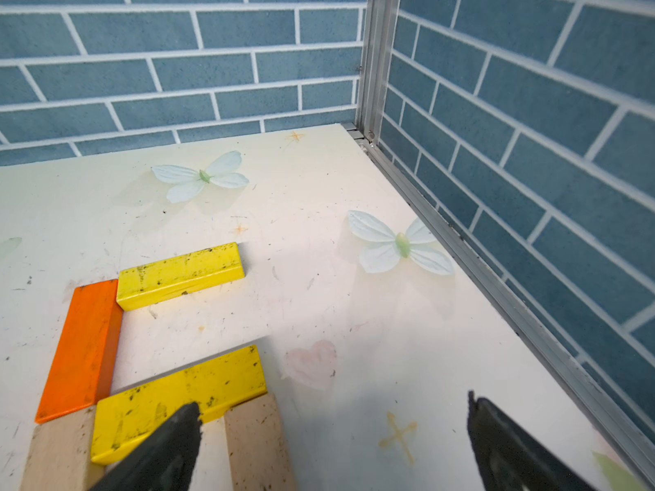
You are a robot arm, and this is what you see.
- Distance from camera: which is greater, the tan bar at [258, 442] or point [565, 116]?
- point [565, 116]
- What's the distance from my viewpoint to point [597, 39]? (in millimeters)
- 191 mm
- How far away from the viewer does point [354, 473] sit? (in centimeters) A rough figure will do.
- 15 cm
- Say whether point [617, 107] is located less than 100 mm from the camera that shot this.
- no
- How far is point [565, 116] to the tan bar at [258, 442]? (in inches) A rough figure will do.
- 12 in
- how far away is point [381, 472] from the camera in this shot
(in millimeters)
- 150 mm
